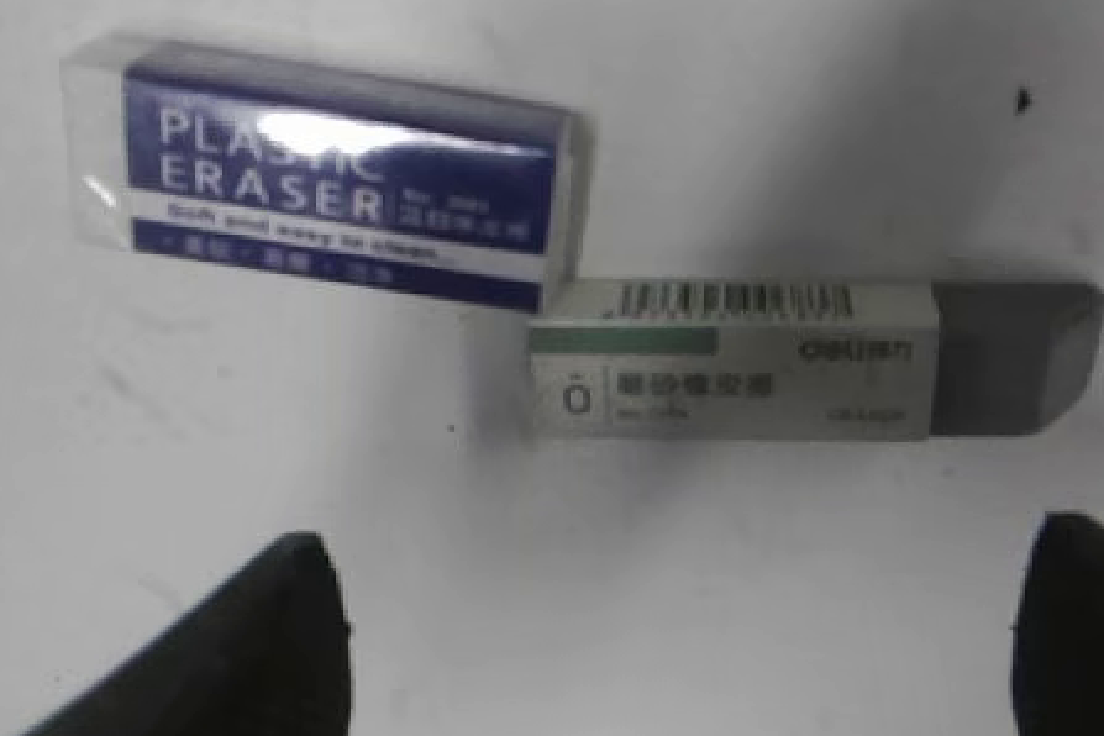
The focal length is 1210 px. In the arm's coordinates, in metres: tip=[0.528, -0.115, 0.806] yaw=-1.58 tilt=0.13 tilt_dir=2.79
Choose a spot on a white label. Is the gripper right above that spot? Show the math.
White label: pixel (816, 366)
Where the gripper would land: (690, 455)
Gap right in the picture ≈ 0.014 m
Gap up in the picture ≈ 0.012 m
Picture right, in the arm's axes = (cos(yaw), sin(yaw)) = (cos(-1.58), sin(-1.58)) = (-0.009, -1.000)
Picture up, in the arm's axes = (-sin(yaw), cos(yaw)) = (1.000, -0.009)
Move = gap right × picture right + gap up × picture up = 0.014 × (-0.009, -1.000) + 0.012 × (1.000, -0.009) = (0.012, -0.014) m
Goal = tip + move = (0.528, -0.115) + (0.012, -0.014) = (0.540, -0.129) m
Length of the move = √(0.012² + (-0.014)²) = 0.018 m
Lined up (within 0.02 m)? 0.018 < 0.02, so yes
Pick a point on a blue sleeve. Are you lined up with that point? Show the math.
Blue sleeve: pixel (334, 174)
Where the gripper would land: (690, 455)
Gap right in the picture ≈ -0.037 m
Gap up in the picture ≈ 0.036 m
Picture right, in the arm's axes = (cos(yaw), sin(yaw)) = (cos(-1.58), sin(-1.58)) = (-0.009, -1.000)
Picture up, in the arm's axes = (-sin(yaw), cos(yaw)) = (1.000, -0.009)
Move = gap right × picture right + gap up × picture up = -0.037 × (-0.009, -1.000) + 0.036 × (1.000, -0.009) = (0.036, 0.037) m
Goal = tip + move = (0.528, -0.115) + (0.036, 0.037) = (0.564, -0.078) m
Length of the move = √(0.036² + 0.037²) = 0.052 m
Lined up (within 0.02 m)? 0.052 ≥ 0.02, so no
